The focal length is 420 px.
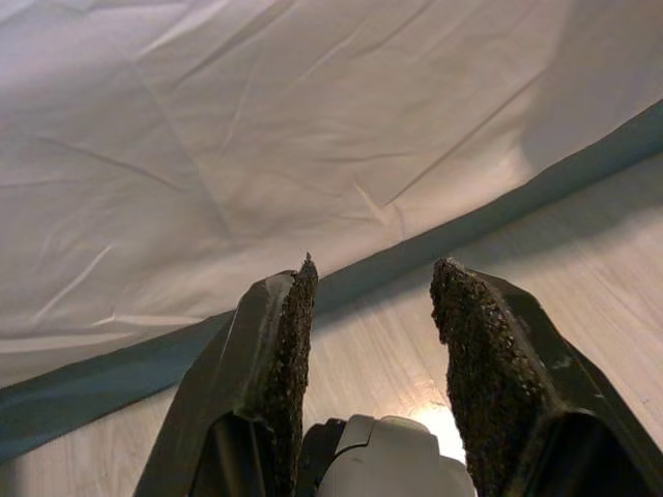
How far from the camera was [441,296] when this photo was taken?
103mm

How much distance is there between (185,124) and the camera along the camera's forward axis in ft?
0.650

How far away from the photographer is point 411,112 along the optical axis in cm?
24.6

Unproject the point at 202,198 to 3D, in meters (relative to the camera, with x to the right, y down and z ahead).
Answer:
(-0.072, -0.026, 0.236)

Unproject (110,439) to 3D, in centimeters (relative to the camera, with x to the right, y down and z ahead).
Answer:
(-26.5, 23.3, 50.2)

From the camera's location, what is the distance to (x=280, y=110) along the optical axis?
211 mm

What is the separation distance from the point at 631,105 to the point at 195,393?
0.386 meters

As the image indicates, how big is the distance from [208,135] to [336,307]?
0.363 m

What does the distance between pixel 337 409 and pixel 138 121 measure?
399 millimetres

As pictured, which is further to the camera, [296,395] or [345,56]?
[345,56]

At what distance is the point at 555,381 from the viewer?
61 mm

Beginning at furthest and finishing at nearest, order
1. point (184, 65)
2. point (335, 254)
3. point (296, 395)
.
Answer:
point (335, 254)
point (184, 65)
point (296, 395)

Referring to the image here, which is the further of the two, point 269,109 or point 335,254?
point 335,254

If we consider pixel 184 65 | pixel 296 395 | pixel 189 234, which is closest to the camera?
pixel 296 395

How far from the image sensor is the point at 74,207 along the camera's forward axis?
0.684 ft

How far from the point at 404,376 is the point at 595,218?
1.074 ft

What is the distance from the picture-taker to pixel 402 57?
0.711 feet

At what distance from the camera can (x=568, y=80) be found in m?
0.277

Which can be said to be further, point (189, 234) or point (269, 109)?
point (189, 234)

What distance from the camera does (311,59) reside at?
198 millimetres

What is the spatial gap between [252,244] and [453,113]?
0.502 ft

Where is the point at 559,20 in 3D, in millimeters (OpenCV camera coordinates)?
(129, -127, 237)

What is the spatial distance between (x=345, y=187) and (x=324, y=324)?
0.959 ft
